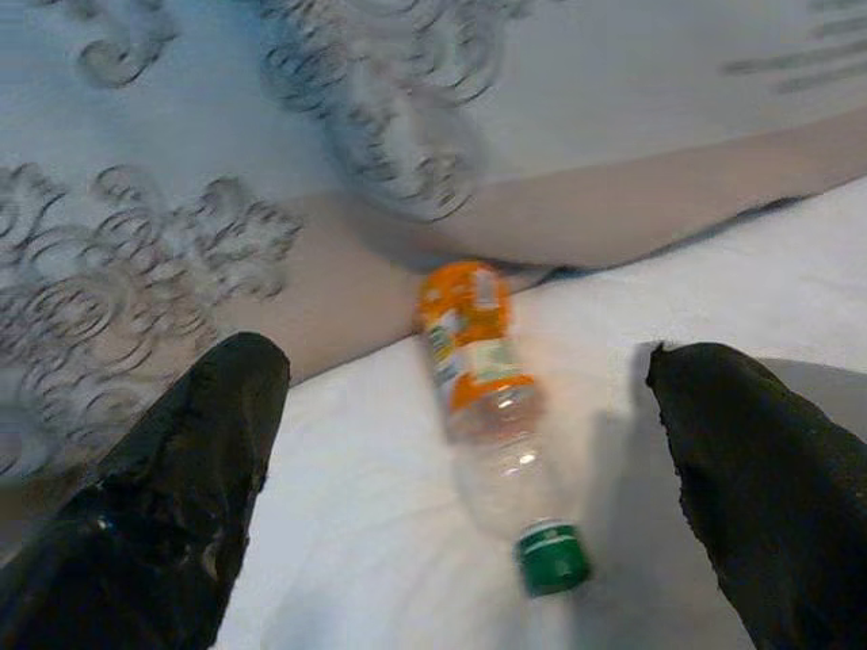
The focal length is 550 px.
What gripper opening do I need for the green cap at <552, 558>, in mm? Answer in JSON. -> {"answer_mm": 30}
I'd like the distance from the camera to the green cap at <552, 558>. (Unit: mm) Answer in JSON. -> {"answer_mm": 238}
